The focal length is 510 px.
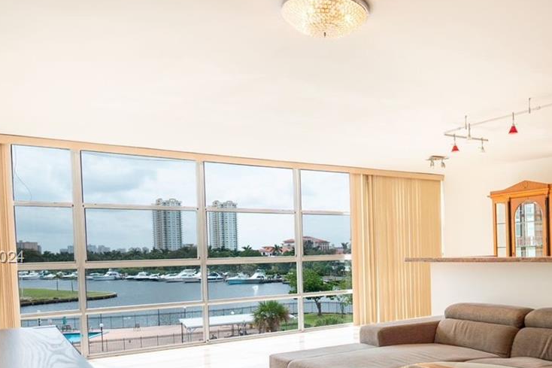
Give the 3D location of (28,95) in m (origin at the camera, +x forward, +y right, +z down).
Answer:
(4.65, -1.84, -0.64)

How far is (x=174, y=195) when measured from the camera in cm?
712

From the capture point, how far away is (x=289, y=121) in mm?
5299

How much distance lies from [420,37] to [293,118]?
6.97ft

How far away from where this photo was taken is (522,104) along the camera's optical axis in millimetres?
4456

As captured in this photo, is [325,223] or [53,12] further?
[325,223]

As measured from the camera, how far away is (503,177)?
7.41m

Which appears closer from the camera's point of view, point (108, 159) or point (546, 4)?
point (546, 4)

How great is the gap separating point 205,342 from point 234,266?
1.09 metres

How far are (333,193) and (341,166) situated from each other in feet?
1.64

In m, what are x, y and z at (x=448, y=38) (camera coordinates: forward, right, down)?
(3.19, 1.08, -0.89)

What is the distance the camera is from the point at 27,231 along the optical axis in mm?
6344

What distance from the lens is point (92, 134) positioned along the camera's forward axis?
604 cm

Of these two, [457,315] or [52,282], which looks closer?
[457,315]

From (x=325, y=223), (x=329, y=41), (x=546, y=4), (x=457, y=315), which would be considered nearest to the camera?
(x=546, y=4)

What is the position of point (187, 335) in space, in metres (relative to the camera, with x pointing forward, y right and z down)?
(6.97, -1.12, 2.02)

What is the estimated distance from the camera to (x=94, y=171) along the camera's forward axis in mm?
6727

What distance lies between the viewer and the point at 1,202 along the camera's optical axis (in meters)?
6.07

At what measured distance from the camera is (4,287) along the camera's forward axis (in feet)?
19.4

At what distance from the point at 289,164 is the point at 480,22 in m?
4.78

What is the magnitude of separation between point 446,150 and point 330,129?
6.29 ft

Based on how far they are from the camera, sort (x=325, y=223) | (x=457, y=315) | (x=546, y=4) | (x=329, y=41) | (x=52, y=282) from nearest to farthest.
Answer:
(x=546, y=4) → (x=329, y=41) → (x=457, y=315) → (x=52, y=282) → (x=325, y=223)

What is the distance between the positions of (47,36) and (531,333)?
3743mm
